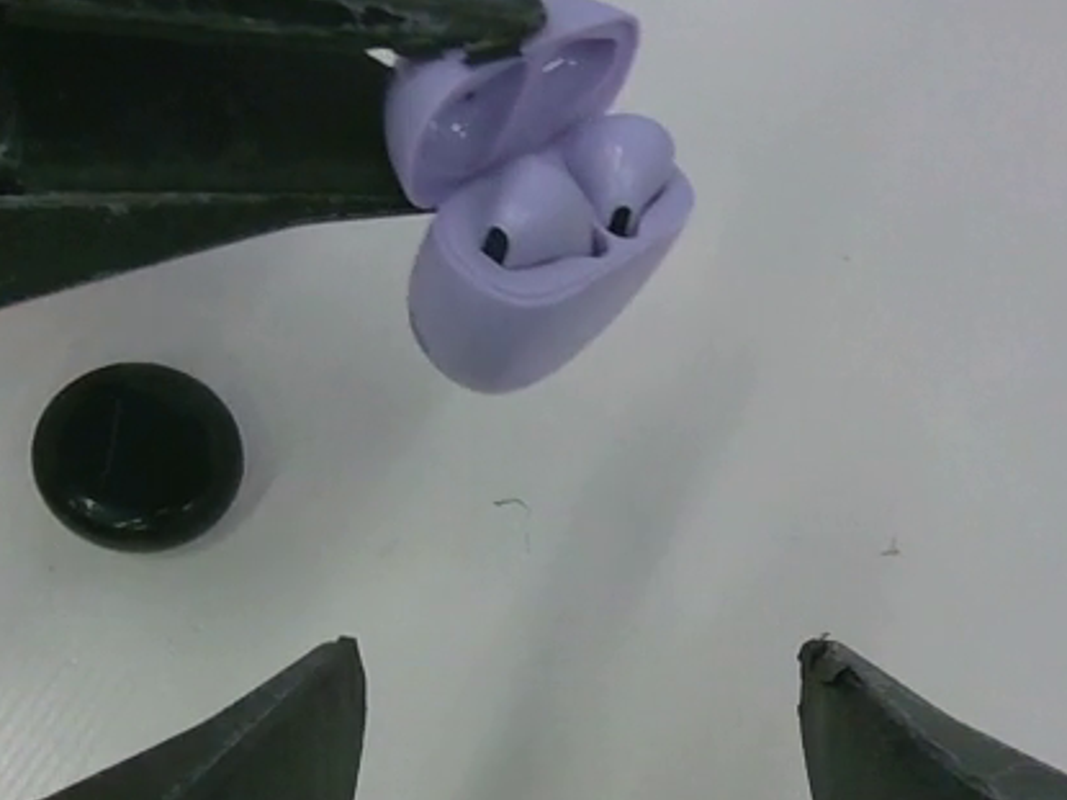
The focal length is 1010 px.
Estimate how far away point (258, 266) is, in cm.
28.6
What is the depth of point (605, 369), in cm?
30.9
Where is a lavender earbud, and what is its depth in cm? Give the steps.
Pixel: (620, 155)
Opposite edges: (600, 118), (650, 205)
Size in the image = √((650 − 600)² + (205 − 118)²) = 100 px
True size ≈ 1.4 cm
Distance from the camera = focal length × true size / size in the image = 1010 × 1.4 / 100 = 14.1 cm
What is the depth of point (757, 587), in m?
0.30
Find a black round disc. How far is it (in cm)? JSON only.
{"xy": [140, 454], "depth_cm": 24.3}
